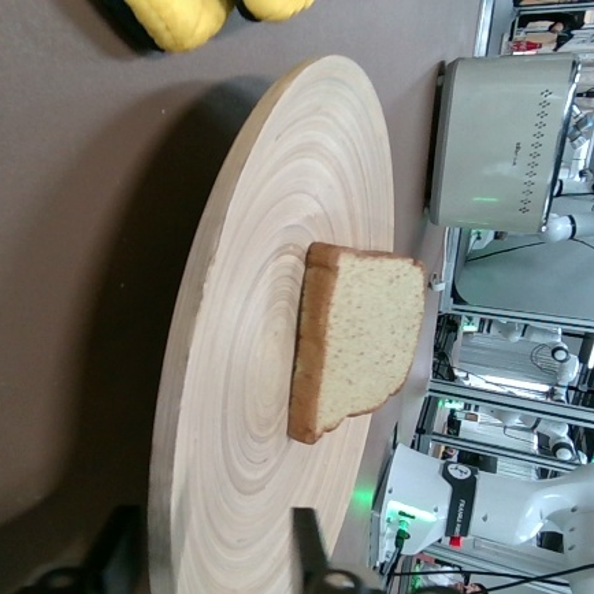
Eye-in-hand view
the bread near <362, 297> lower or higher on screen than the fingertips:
higher
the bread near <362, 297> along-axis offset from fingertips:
15.7 cm
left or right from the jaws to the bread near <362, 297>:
right
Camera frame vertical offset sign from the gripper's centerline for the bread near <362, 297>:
up
